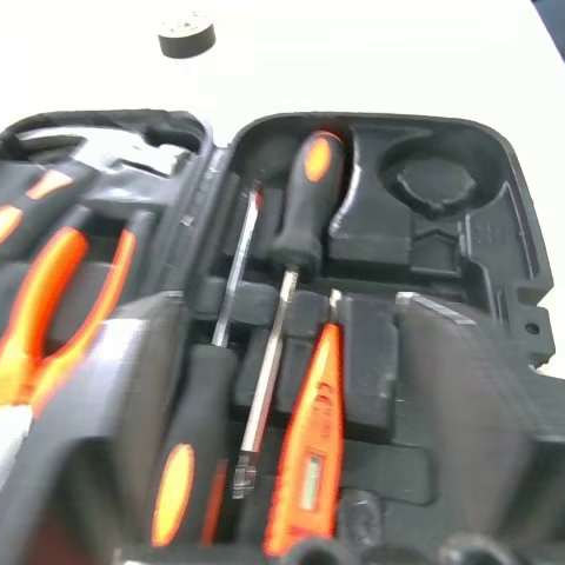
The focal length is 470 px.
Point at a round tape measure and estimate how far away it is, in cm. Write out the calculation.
Position in the image: (187, 35)
Endpoints: (161, 43), (212, 27)
Size in pixels = sqrt((212 - 161)^2 + (43 - 27)^2) = 53 px
True size: about 4.2 cm
Distance from the camera = focal length * true size / size in pixels = 470 * 4.2 / 53 = 37.2 cm
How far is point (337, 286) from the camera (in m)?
0.201
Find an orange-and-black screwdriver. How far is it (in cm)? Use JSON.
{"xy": [305, 499], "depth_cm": 13.9}
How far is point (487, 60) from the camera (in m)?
0.310
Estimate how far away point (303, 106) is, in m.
0.301
